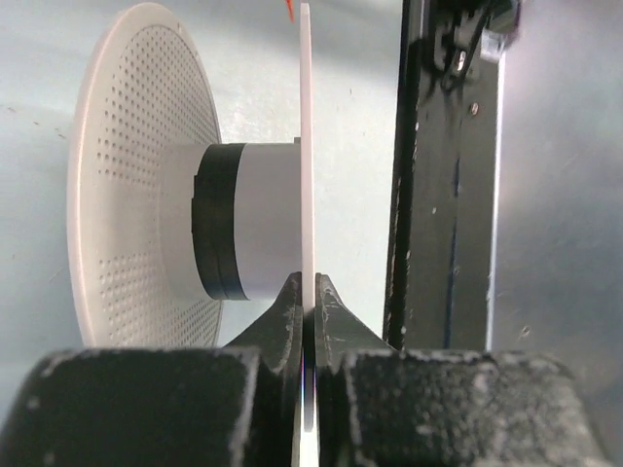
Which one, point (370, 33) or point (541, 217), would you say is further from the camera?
point (541, 217)

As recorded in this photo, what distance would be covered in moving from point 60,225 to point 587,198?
624mm

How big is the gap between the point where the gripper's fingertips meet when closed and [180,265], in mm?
61

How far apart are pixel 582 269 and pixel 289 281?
0.544m

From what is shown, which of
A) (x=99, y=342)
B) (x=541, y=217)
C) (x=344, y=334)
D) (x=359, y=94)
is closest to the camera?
(x=344, y=334)

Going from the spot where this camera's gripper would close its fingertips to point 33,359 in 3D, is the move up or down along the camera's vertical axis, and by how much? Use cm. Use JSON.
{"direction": "down", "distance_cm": 6.5}

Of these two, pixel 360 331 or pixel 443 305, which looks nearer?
pixel 360 331

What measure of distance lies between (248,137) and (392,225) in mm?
167

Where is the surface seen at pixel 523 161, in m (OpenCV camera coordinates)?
(0.261, -0.093, 0.473)

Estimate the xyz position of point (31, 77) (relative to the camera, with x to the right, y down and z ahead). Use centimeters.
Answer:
(-19.3, -10.8, 25.6)

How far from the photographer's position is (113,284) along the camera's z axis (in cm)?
12.6

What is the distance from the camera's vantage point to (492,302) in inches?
17.33

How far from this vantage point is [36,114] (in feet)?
0.844

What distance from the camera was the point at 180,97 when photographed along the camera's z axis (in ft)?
0.573

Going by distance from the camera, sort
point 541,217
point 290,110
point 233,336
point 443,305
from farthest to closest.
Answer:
point 541,217 → point 443,305 → point 290,110 → point 233,336

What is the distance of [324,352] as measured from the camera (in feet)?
0.250

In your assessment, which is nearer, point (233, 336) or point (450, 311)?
point (233, 336)

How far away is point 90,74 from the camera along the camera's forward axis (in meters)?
0.109

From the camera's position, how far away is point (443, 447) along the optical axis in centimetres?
3.0

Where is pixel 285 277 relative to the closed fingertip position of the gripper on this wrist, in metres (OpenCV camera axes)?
(-0.012, 0.001, 0.027)

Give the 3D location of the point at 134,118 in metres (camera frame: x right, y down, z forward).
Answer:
(-0.065, -0.043, 0.136)

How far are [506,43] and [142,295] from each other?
1.676 feet

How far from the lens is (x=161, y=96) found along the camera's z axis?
0.511 ft

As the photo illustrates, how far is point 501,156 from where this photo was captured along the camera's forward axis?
1.489ft

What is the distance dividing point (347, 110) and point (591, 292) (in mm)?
443

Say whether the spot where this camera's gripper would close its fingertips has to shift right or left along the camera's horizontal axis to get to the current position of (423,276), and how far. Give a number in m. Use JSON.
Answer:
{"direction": "right", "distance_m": 0.116}

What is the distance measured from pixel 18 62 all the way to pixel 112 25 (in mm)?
198
